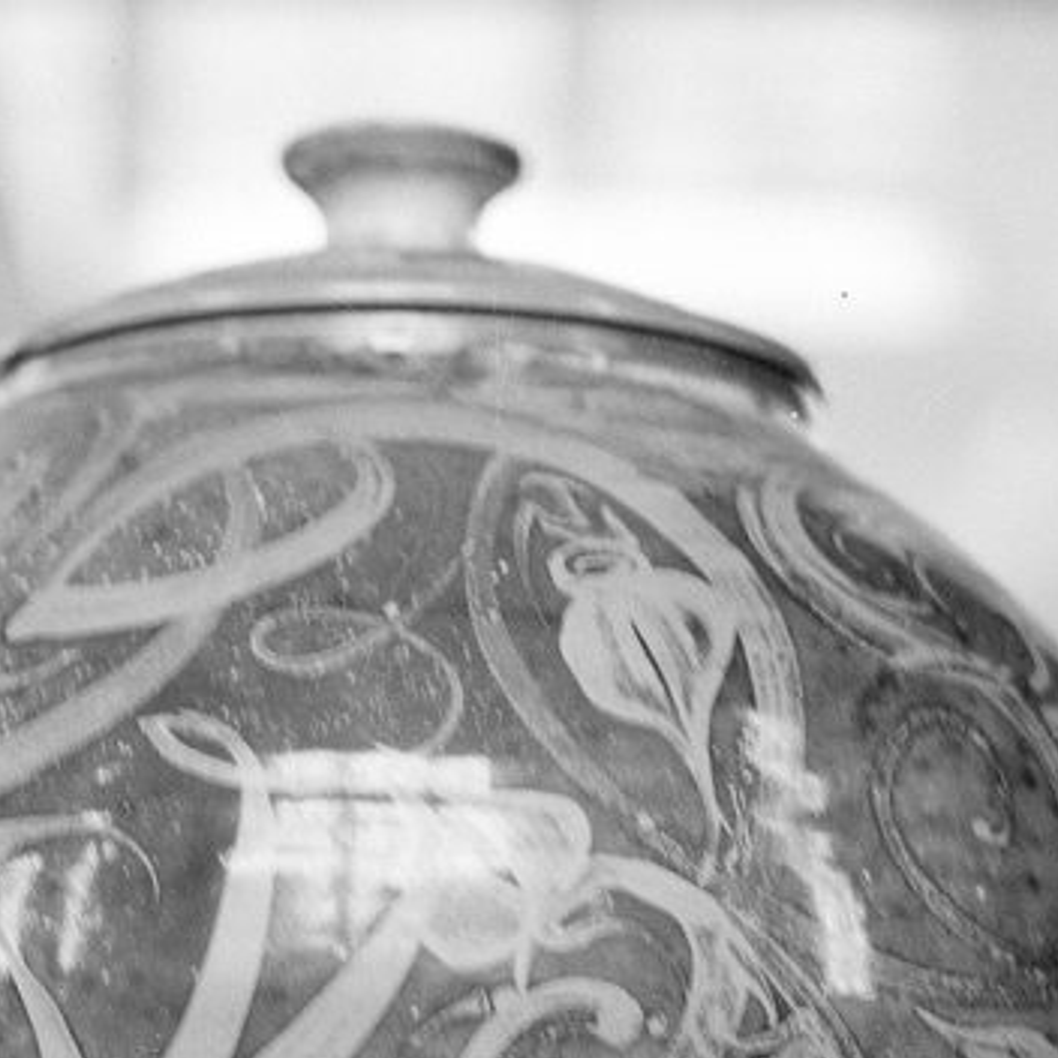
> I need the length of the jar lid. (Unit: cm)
15.6 cm.
